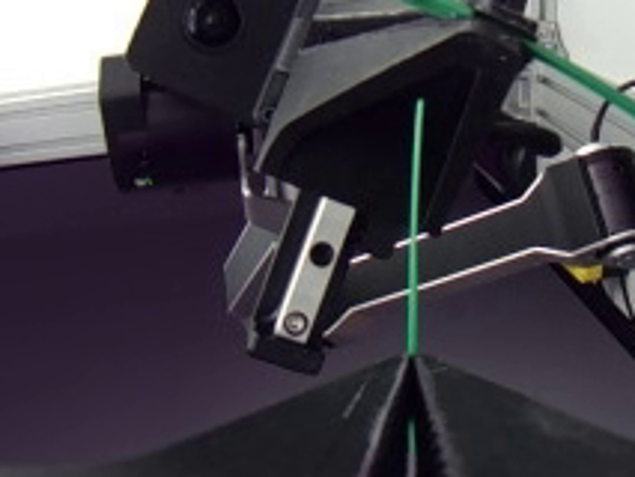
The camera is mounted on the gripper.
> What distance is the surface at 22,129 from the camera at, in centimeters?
Close to 73.5 centimeters.
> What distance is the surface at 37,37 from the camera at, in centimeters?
Close to 72.9 centimeters.
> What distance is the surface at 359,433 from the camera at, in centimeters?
Close to 6.8 centimeters.
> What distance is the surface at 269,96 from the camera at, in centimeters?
Close to 18.9 centimeters.
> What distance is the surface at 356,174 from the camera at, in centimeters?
Close to 16.2 centimeters.
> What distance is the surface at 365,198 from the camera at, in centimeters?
Close to 16.6 centimeters.
